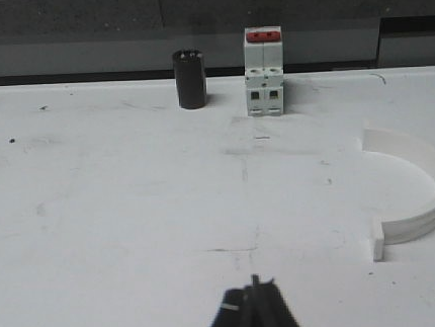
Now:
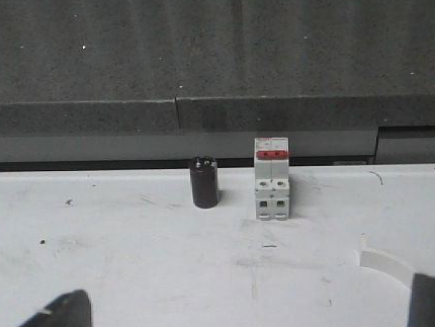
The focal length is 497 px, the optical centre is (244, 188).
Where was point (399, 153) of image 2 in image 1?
[402, 55]
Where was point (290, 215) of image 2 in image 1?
[285, 111]
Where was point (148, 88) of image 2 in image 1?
out of view
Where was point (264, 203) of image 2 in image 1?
[256, 95]
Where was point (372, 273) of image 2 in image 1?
[376, 156]
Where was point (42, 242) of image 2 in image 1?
[12, 141]
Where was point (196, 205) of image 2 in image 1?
[182, 106]
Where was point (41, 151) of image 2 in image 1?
[15, 61]
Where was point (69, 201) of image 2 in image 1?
[44, 108]
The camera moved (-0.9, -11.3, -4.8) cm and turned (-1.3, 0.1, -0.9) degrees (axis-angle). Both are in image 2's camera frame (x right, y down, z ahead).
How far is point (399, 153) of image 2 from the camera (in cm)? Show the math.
Match in image 1: (402, 55)
Lens distortion: small
With the camera's turn undone = (402, 55) rotated by (1.3, -0.1, 0.9) degrees = (404, 45)
Parallax in y = 45 − 153 = -108 px
Pixels from centre = 45 − 188 = -143 px
Depth = (focal length × move down − pixels from centre × move ahead) / parallax = (497 × (-11.3) − (-143) × (-4.8)) / (-108) = (-5616.1 − 686.4) / (-108) = -6302.5 / (-108) = 58.4 cm
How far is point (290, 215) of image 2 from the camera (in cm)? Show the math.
Match in image 1: (285, 111)
Lens distortion: small
With the camera's turn undone = (285, 111) rotated by (1.3, -0.1, 0.9) degrees = (286, 100)
Parallax in y = 100 − 215 = -115 px
Pixels from centre = 100 − 188 = -88 px
Depth = (focal length × move down − pixels from centre × move ahead) / parallax = (497 × (-11.3) − (-88) × (-4.8)) / (-115) = (-5616.1 − 422.4) / (-115) = -6038.5 / (-115) = 52.5 cm
